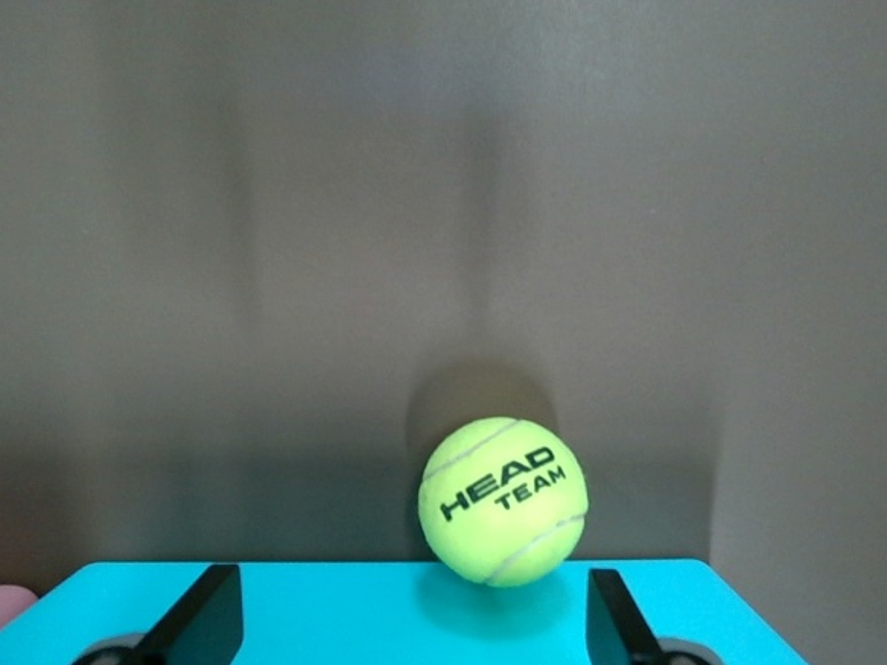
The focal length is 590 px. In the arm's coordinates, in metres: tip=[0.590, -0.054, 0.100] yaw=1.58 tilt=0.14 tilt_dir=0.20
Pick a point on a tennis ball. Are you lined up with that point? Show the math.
Tennis ball: at (504, 490)
Going straight down, the gripper lands at: (424, 481)
Gap right in the picture ≈ 0.028 m
Gap up in the picture ≈ 0.005 m
Picture right, in the arm's axes = (cos(yaw), sin(yaw)) = (cos(1.58), sin(1.58)) = (-0.009, 1.000)
Picture up, in the arm's axes = (-sin(yaw), cos(yaw)) = (-1.000, -0.009)
Move = gap right × picture right + gap up × picture up = 0.028 × (-0.009, 1.000) + 0.005 × (-1.000, -0.009) = (-0.005, 0.028) m
Goal = tip + move = (0.590, -0.054) + (-0.005, 0.028) = (0.585, -0.026) m
Length of the move = √((-0.005)² + 0.028²) = 0.028 m
Lined up (within 0.02 m)? 0.028 ≥ 0.02, so no
